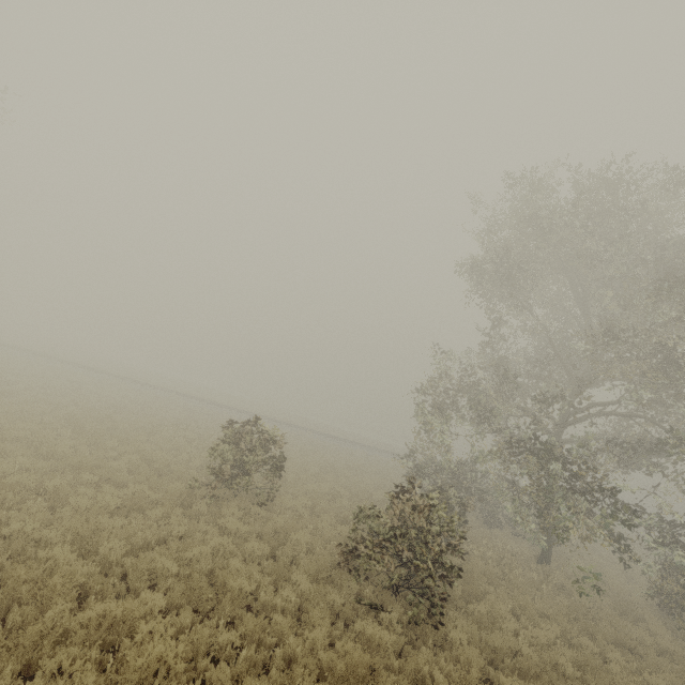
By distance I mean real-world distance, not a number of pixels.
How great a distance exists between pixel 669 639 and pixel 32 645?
17.2 m

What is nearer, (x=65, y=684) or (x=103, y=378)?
(x=65, y=684)

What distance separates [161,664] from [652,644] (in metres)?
14.6

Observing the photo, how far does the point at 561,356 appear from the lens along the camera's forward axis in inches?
669

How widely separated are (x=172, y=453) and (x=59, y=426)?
480cm

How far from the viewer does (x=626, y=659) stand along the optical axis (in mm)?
9500

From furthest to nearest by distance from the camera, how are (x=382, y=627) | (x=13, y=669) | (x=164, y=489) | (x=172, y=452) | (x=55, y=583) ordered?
(x=172, y=452), (x=164, y=489), (x=382, y=627), (x=55, y=583), (x=13, y=669)

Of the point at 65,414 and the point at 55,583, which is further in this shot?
the point at 65,414

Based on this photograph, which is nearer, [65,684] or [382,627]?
[65,684]

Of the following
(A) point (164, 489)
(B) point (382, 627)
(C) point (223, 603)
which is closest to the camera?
(C) point (223, 603)

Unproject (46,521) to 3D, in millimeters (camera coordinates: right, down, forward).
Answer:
(-6845, 4147, 7922)

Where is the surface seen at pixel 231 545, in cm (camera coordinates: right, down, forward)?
(-303, 555, 937)

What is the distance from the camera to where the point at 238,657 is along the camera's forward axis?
576 cm

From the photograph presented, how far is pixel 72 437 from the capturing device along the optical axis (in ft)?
45.4

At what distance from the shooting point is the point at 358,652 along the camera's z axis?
620 centimetres

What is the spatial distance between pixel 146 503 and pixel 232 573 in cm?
441

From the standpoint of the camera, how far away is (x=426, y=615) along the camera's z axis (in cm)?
824

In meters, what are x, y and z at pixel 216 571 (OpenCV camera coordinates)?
(-2.70, 4.90, 7.35)

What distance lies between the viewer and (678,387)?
12.0 metres

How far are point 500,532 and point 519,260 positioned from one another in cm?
1433

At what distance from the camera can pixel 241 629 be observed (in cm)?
614

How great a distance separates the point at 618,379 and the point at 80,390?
32624mm

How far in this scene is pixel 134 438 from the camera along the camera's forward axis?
50.7ft
